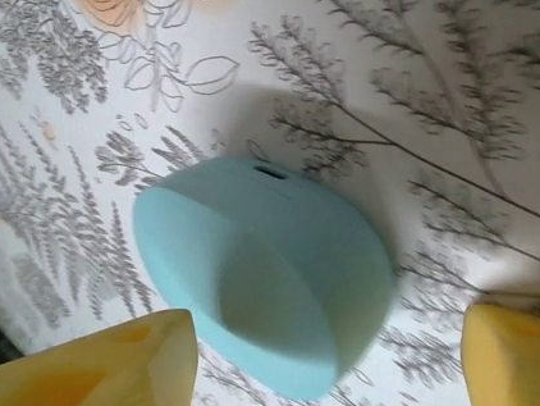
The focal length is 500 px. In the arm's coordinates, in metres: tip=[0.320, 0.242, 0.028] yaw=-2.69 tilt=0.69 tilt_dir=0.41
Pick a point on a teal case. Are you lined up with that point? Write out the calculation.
Teal case: pixel (262, 288)
Going straight down, the gripper lands at: (329, 331)
Error right in the image: about -0.009 m
Error up in the image: about 0.010 m
Image right, in the arm's axes = (cos(yaw), sin(yaw)) = (cos(-2.69), sin(-2.69)) = (-0.900, -0.436)
Image up, in the arm's axes = (-sin(yaw), cos(yaw)) = (0.436, -0.900)
Move = error right * image right + error up * image up = -0.009 * (-0.900, -0.436) + 0.010 * (0.436, -0.900) = (0.012, -0.005) m
Goal = tip + move = (0.320, 0.242) + (0.012, -0.005) = (0.332, 0.237) m
Distance to move = sqrt(0.012^2 + (-0.005)^2) = 0.013 m
Lined up (within 0.02 m)? 0.013 < 0.02, so yes
